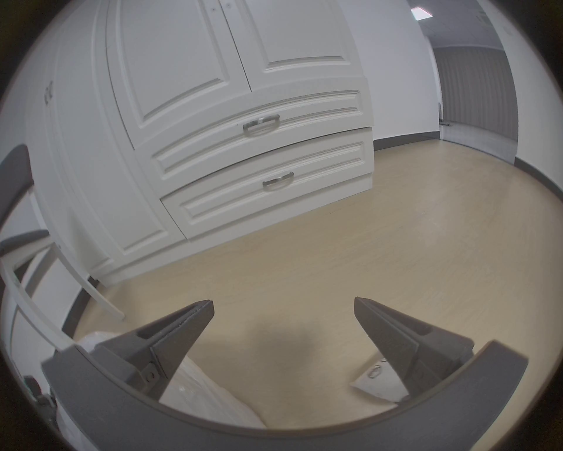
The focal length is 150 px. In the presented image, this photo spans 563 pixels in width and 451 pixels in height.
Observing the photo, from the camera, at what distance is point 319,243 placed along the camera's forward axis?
44.4cm

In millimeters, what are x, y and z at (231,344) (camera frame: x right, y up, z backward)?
(-108, -254, -264)

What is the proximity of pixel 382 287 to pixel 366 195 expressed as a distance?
1.403ft

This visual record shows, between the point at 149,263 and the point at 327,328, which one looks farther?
the point at 149,263

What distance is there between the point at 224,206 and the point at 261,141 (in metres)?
0.244

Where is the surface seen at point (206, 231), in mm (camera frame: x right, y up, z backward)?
(-289, -24, -550)

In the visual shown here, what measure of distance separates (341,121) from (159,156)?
1.921ft

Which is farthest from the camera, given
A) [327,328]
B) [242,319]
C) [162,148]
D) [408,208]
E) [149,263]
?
[149,263]

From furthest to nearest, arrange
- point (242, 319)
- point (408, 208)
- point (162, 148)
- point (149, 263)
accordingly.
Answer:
1. point (149, 263)
2. point (408, 208)
3. point (162, 148)
4. point (242, 319)

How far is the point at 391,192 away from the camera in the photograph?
0.549 m

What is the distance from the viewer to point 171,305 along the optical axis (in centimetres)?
38.6

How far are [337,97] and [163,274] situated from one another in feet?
3.067

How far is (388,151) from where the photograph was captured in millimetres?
1044

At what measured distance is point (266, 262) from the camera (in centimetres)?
44.3

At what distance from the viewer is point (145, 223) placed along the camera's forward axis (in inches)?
17.80

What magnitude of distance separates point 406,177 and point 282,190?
65.3 centimetres

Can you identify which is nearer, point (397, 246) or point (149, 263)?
point (397, 246)

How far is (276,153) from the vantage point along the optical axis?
446mm

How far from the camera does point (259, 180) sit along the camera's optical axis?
0.481 m

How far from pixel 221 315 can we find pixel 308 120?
0.596 m

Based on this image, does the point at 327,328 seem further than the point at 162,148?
No

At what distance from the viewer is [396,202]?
0.489m

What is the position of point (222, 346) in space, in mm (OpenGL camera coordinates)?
(-130, -261, -264)
